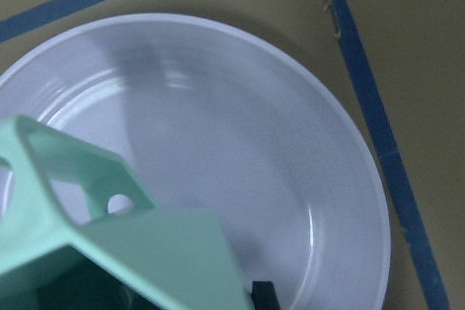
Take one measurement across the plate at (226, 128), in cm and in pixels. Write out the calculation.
Physical size ≈ 17.6 cm
Opposite edges: (35, 48), (389, 250)
Size in pixels = √((389 − 35)² + (250 − 48)²) = 408 px
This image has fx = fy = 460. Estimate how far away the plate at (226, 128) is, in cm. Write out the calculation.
Distance from the camera = focal length × physical size / size in pixels = 460 × 17.6 / 408 = 19.8 cm
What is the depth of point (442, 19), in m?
0.205
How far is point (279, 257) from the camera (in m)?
0.218
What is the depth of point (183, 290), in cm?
10.9
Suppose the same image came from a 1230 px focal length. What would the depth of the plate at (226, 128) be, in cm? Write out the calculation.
Distance from the camera = focal length × physical size / size in pixels = 1230 × 17.6 / 408 = 53.1 cm
